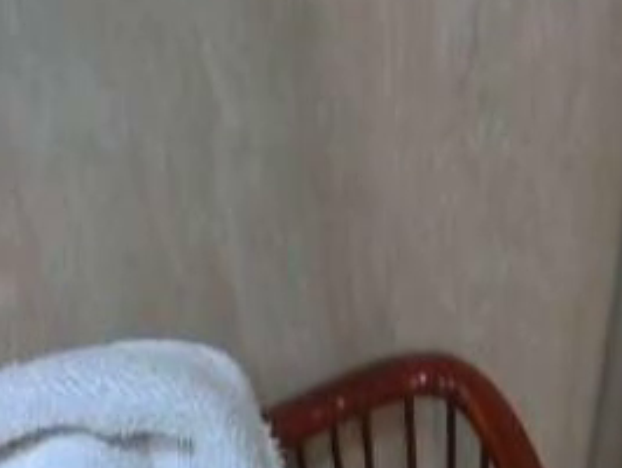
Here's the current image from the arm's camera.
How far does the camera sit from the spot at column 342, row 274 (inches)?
I'd say 13.6 inches.
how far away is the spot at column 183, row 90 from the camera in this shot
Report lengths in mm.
Roughly 285 millimeters.
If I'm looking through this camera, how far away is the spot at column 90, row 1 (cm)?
Its depth is about 25.9 centimeters.
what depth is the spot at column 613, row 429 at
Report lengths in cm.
Its depth is about 41.8 centimeters.
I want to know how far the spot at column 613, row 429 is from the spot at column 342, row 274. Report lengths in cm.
I'd say 16.7 centimeters.
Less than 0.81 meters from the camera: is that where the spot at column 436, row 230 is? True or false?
True
